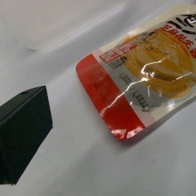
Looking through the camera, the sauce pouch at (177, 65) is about 0.128 meters away.
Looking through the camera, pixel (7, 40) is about 0.225 meters away.
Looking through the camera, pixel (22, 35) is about 0.179 meters away.
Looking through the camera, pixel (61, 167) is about 0.131 meters away.
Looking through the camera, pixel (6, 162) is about 0.067 meters away.
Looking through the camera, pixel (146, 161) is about 0.117 meters away.
